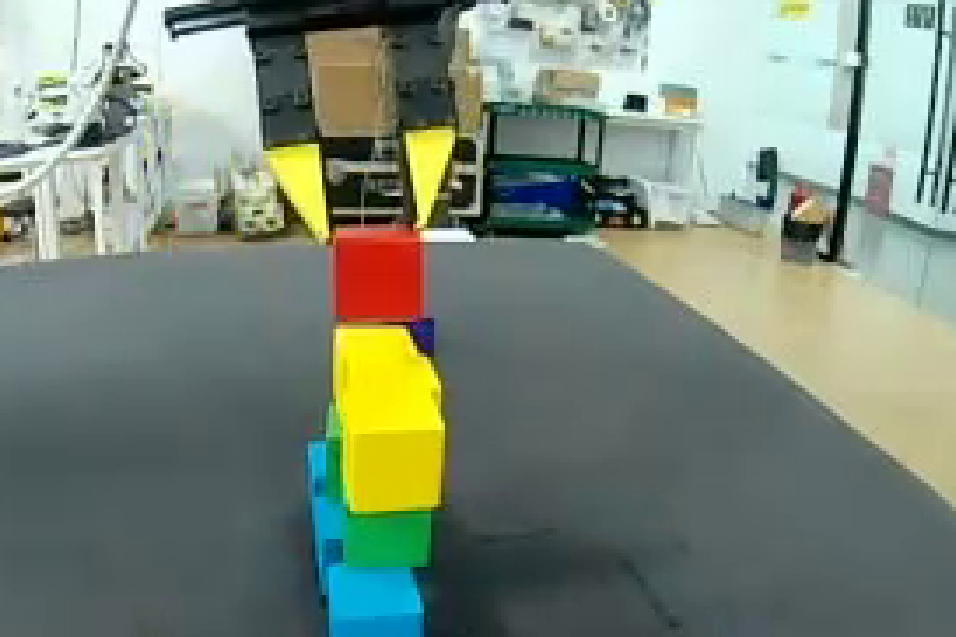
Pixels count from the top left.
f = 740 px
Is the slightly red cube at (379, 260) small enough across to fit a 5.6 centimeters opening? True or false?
True
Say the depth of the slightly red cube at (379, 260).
25.5 centimeters
